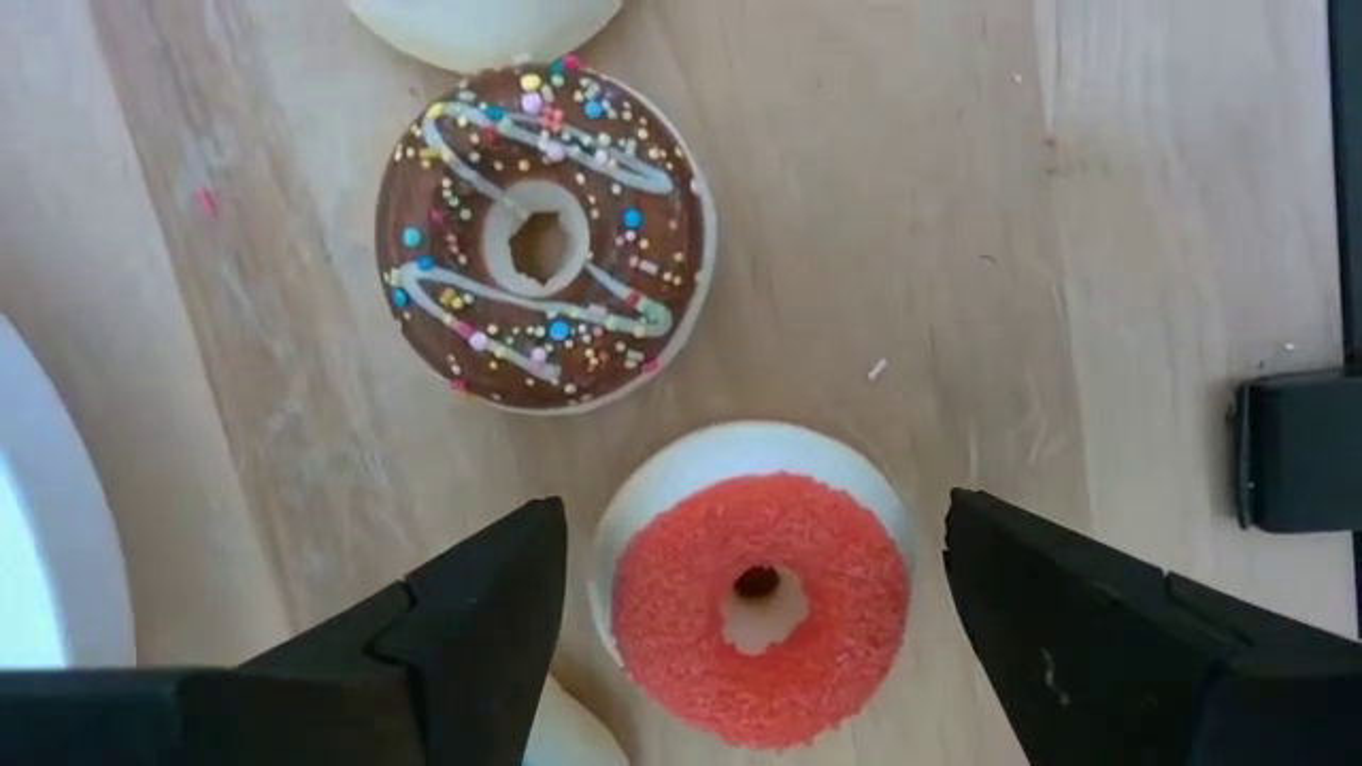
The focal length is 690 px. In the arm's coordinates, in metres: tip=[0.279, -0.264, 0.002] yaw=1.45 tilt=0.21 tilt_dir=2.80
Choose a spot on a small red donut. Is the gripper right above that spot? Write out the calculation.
Small red donut: pixel (760, 603)
Where the gripper would land: (750, 510)
Gap right in the picture ≈ 0.000 m
Gap up in the picture ≈ -0.010 m
Picture right, in the arm's axes = (cos(yaw), sin(yaw)) = (cos(1.45), sin(1.45)) = (0.121, 0.993)
Picture up, in the arm's axes = (-sin(yaw), cos(yaw)) = (-0.993, 0.121)
Move = gap right × picture right + gap up × picture up = 0.000 × (0.121, 0.993) + (-0.010) × (-0.993, 0.121) = (0.010, -0.001) m
Goal = tip + move = (0.279, -0.264) + (0.010, -0.001) = (0.289, -0.265) m
Distance to move = √(0.010² + (-0.001)²) = 0.010 m
Lined up (within 0.02 m)? 0.010 < 0.02, so yes
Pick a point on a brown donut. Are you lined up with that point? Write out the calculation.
Brown donut: pixel (547, 237)
Where the gripper would land: (750, 510)
Gap right in the picture ≈ -0.030 m
Gap up in the picture ≈ 0.043 m
Picture right, in the arm's axes = (cos(yaw), sin(yaw)) = (cos(1.45), sin(1.45)) = (0.121, 0.993)
Picture up, in the arm's axes = (-sin(yaw), cos(yaw)) = (-0.993, 0.121)
Move = gap right × picture right + gap up × picture up = -0.030 × (0.121, 0.993) + 0.043 × (-0.993, 0.121) = (-0.046, -0.025) m
Goal = tip + move = (0.279, -0.264) + (-0.046, -0.025) = (0.233, -0.289) m
Distance to move = √((-0.046)² + (-0.025)²) = 0.052 m
Lined up (within 0.02 m)? 0.052 ≥ 0.02, so no
